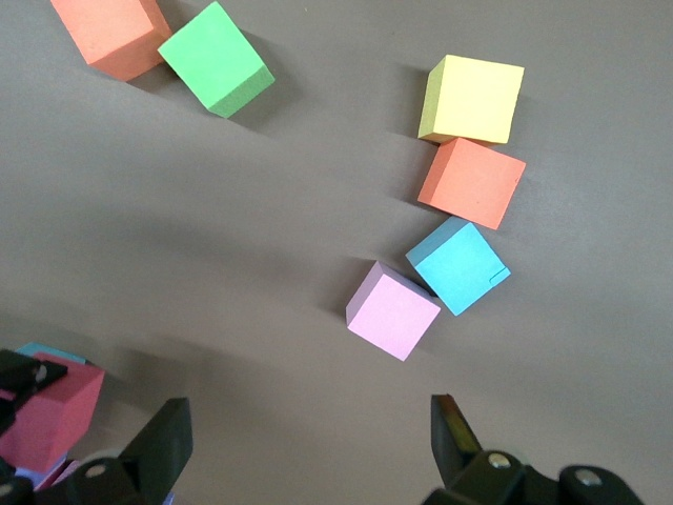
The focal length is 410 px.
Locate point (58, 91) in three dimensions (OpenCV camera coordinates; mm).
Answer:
(-266, -155, 382)

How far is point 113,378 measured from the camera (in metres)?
0.435

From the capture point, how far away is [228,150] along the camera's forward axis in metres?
0.391

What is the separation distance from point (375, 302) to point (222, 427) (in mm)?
236

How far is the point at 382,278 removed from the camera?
0.349m

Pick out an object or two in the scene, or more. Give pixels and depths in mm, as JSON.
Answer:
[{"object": "loose pink block", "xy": [392, 311], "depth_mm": 355}, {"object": "light blue block", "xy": [457, 265], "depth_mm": 350}, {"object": "orange block", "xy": [471, 182], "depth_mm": 336}, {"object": "yellow block", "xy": [473, 100], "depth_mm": 323}]

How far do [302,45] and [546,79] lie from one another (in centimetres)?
23.0

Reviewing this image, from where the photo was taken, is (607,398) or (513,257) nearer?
(513,257)

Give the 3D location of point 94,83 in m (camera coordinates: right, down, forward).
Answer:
(-0.231, -0.161, 0.380)

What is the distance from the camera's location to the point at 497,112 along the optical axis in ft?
1.066

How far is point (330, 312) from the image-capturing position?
41.9cm

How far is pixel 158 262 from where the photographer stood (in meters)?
0.411

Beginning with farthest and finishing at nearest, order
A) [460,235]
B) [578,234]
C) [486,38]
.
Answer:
[578,234]
[486,38]
[460,235]

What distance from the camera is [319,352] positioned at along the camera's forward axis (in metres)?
0.427

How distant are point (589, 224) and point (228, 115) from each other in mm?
366

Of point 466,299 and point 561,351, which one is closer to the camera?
point 466,299

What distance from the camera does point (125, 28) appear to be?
1.027 feet
